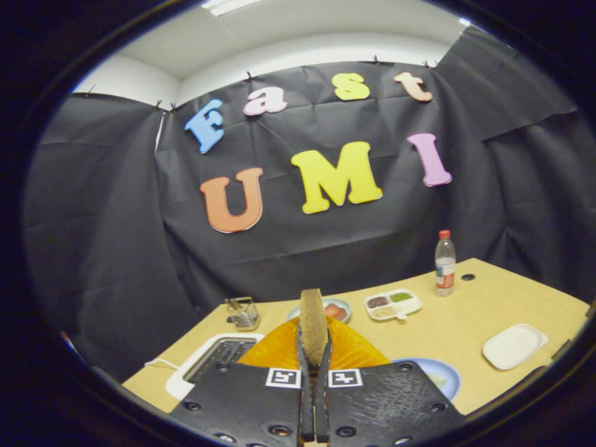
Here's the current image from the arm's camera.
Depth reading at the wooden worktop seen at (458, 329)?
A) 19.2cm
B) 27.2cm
B)
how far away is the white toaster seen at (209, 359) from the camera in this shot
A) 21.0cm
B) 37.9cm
A)
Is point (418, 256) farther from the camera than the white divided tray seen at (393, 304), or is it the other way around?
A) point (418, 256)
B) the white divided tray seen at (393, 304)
A)
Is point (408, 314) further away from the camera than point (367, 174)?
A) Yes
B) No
B)
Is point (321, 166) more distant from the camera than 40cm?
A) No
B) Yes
B)
